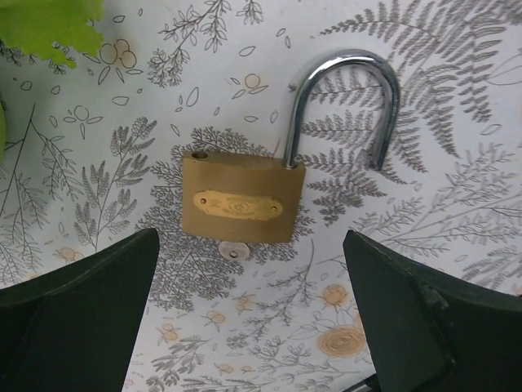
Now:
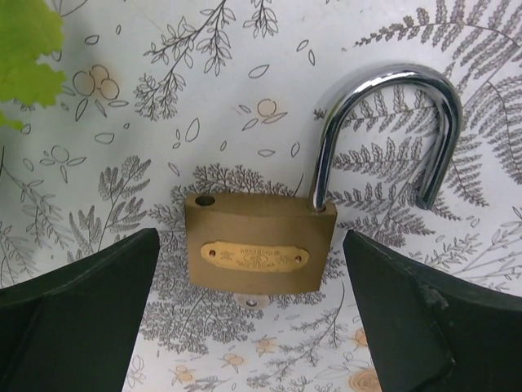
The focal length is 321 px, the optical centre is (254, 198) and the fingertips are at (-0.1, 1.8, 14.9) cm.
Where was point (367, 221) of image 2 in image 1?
[331, 183]
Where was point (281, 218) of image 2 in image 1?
[261, 171]
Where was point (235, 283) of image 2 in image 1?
[220, 230]
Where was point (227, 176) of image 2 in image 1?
[219, 138]
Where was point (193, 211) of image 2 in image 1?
[190, 162]
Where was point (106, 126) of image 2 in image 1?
[122, 91]
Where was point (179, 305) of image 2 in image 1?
[170, 259]
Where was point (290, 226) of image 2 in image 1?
[268, 179]
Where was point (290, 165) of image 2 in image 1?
[270, 130]
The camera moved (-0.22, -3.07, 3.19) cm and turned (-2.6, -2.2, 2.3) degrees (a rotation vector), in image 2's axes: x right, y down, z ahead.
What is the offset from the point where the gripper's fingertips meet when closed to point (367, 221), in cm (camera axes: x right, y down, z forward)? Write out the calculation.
Match in image 1: (331, 183)
Lens distortion: small
Corrected for the turn = (331, 183) rotated by (2.6, 2.2, -2.3) degrees = (343, 165)
Shift in y = 165 - 221 = -56 px
Pixels from centre = 165 - 198 = -33 px
Depth = (focal length · move down - pixels from centre · move ahead) / shift = (321 · (-3.07) - (-33) · 3.19) / (-56) = (-985.47 - (-105.27)) / (-56) = -880.2 / (-56) = 15.7 cm
Right of the camera = (x - centre x) · depth / focal length = (367 - 254) · 15.7 / 321 = 5.5 cm
Down from the camera = (y - centre y) · depth / focal length = (221 - 198) · 15.7 / 321 = 1.1 cm
Offset = (right, down, depth) - fingertips = (5.5, 1.1, 15.7) - (-0.1, 1.8, 14.9) = (5.6, -0.7, 0.8) cm
Is that point where the fingertips would close? no
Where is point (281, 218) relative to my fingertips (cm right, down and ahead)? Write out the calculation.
Match in image 1: (261, 171)
Lens distortion: small
Corrected for the turn = (261, 171) rotated by (2.6, 2.2, -2.3) degrees = (272, 156)
Shift in y = 156 - 218 = -62 px
Pixels from centre = 156 - 198 = -42 px
Depth = (focal length · move down - pixels from centre · move ahead) / shift = (321 · (-3.07) - (-42) · 3.19) / (-62) = (-985.47 - (-133.98)) / (-62) = -851.49 / (-62) = 13.7 cm
Right of the camera = (x - centre x) · depth / focal length = (281 - 254) · 13.7 / 321 = 1.2 cm
Down from the camera = (y - centre y) · depth / focal length = (218 - 198) · 13.7 / 321 = 0.9 cm
Offset = (right, down, depth) - fingertips = (1.2, 0.9, 13.7) - (-0.1, 1.8, 14.9) = (1.3, -0.9, -1.2) cm
Is that point where the fingertips would close? maybe
